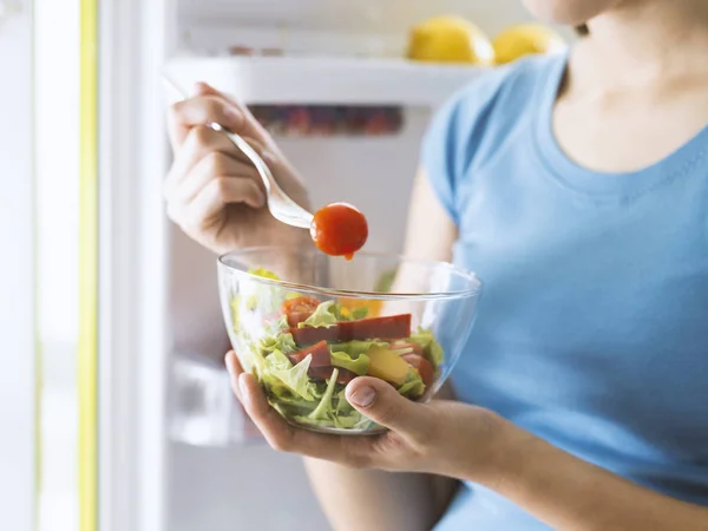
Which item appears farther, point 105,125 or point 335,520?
point 105,125

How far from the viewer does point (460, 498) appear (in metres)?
0.82

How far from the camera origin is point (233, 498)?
116 centimetres

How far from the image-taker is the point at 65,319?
100cm

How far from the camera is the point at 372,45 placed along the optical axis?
1231 millimetres

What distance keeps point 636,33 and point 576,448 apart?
352 millimetres

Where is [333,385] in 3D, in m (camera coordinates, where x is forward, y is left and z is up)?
(0.57, 0.01, -0.08)

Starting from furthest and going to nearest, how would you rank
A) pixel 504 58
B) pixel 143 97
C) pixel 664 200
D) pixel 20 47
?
pixel 504 58
pixel 143 97
pixel 20 47
pixel 664 200

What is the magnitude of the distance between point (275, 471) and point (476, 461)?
61cm

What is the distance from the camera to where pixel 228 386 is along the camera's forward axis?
1072mm

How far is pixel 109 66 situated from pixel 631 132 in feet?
1.90

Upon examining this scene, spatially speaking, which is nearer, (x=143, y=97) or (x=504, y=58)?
(x=143, y=97)

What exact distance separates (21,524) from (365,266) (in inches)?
18.5

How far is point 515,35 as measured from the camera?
1.23 metres

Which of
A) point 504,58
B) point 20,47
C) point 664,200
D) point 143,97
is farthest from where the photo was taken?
point 504,58

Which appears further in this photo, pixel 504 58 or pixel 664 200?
pixel 504 58

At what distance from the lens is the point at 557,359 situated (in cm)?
75

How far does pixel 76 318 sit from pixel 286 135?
33 cm

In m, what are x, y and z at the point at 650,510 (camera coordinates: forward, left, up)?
(0.65, -0.21, -0.18)

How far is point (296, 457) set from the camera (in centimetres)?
120

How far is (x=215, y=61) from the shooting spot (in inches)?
38.8

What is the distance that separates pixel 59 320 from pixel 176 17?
1.21ft

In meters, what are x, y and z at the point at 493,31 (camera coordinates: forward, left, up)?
(1.35, -0.21, 0.35)
